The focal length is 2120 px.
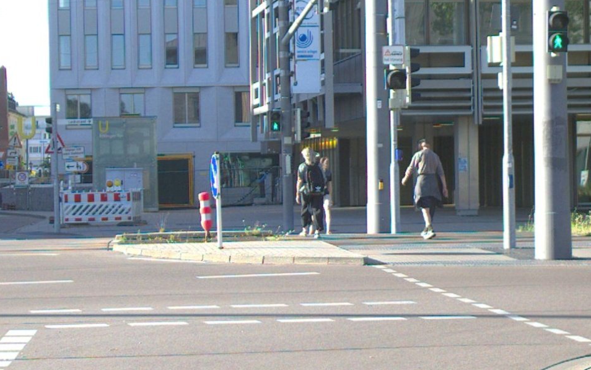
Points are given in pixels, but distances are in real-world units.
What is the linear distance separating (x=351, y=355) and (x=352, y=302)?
5.37 m

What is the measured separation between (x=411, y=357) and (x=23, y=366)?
295cm

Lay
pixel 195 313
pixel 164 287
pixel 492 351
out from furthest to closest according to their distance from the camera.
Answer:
pixel 164 287 → pixel 195 313 → pixel 492 351

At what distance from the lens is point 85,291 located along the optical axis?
76.6ft

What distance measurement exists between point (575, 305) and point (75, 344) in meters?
6.12

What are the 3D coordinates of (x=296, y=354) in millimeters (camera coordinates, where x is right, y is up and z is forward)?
(8, -1321, 16653)

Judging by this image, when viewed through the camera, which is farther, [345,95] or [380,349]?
[345,95]

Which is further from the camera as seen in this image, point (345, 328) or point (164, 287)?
point (164, 287)

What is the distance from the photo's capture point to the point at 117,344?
57.0ft

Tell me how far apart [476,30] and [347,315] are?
45886 millimetres

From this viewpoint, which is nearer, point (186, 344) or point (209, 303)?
point (186, 344)

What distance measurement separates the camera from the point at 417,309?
829 inches

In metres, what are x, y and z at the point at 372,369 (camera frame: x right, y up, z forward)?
(0.56, -1.32, 15.32)

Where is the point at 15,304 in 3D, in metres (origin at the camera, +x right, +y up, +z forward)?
(-2.84, -1.21, 21.56)

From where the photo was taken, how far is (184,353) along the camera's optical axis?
16.7 m

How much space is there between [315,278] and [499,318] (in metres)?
5.29

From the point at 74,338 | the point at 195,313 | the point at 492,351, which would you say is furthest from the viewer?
the point at 195,313

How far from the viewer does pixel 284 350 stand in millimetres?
16893

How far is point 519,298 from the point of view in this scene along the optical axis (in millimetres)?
22336

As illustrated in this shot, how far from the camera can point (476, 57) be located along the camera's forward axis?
65205 millimetres

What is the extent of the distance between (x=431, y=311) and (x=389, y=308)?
1.63ft

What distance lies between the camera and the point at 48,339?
17920mm

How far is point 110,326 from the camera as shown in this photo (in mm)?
19062
